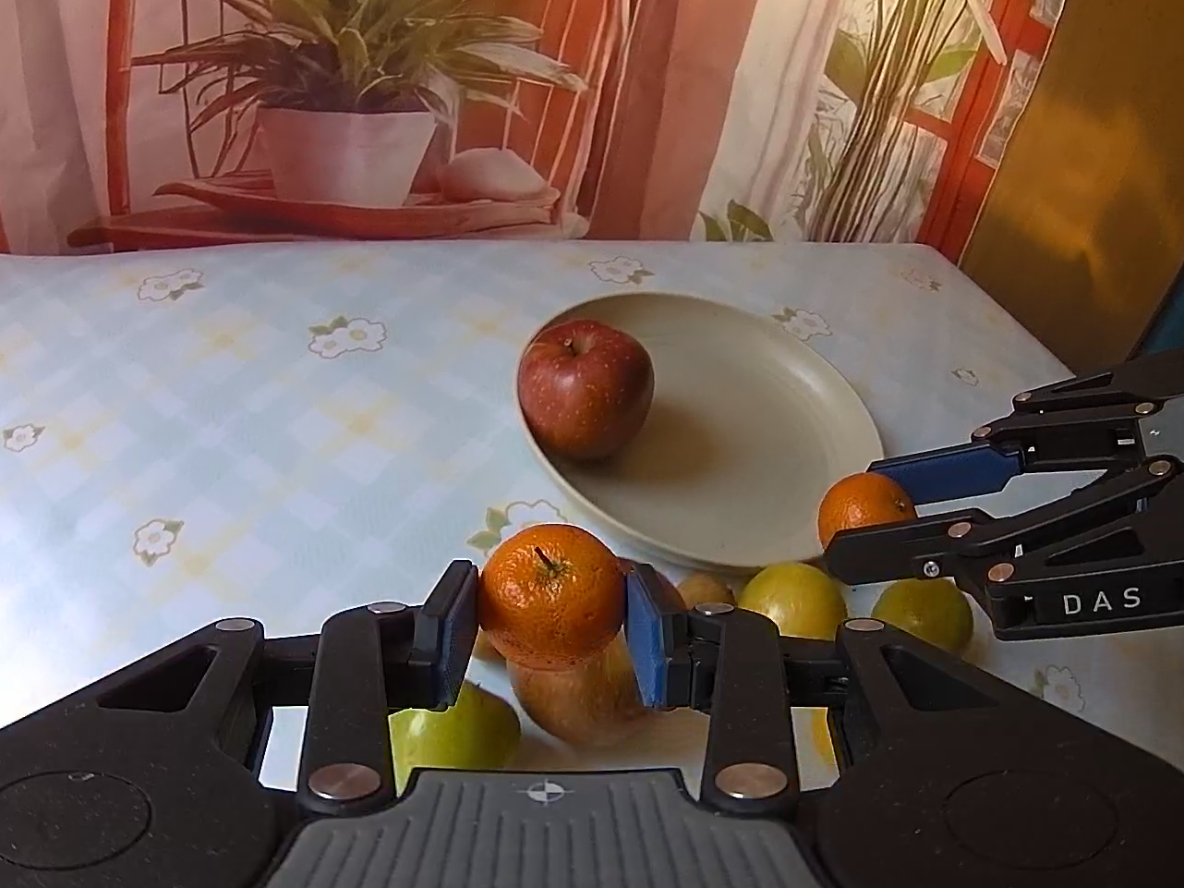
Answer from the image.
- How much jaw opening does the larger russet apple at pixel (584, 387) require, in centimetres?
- about 6.0 centimetres
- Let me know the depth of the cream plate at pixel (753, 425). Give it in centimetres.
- about 36.6 centimetres
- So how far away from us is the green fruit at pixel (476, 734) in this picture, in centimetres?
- about 19.0 centimetres
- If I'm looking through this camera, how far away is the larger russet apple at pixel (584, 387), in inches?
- about 11.6 inches
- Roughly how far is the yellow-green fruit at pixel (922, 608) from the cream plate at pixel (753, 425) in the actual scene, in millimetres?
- about 151 millimetres
